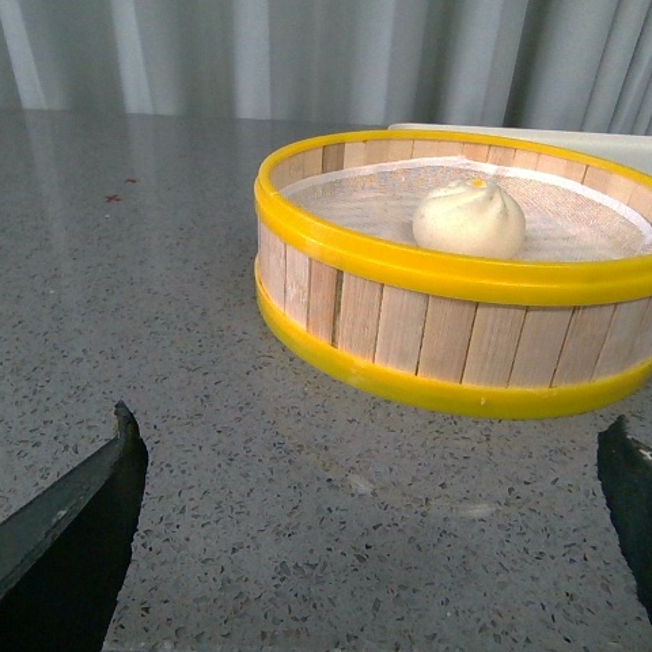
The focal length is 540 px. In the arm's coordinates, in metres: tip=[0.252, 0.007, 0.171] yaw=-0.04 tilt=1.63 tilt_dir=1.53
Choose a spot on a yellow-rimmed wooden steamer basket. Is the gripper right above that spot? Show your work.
Yellow-rimmed wooden steamer basket: at (429, 329)
Spot straight below the gripper: below the image
Error right in the image ≈ 0.033 m
Error up in the image ≈ 0.099 m
Image right, in the arm's axes = (cos(yaw), sin(yaw)) = (cos(-0.04), sin(-0.04)) = (0.999, -0.040)
Image up, in the arm's axes = (-sin(yaw), cos(yaw)) = (0.040, 0.999)
Move = error right · image right + error up · image up = 0.033 · (0.999, -0.040) + 0.099 · (0.040, 0.999) = (0.037, 0.098) m
New position = tip + move = (0.252, 0.007) + (0.037, 0.098) = (0.289, 0.105) m
Length of the move = √(0.037² + 0.098²) = 0.105 m
Lined up (within 0.02 m)? 0.105 ≥ 0.02, so no
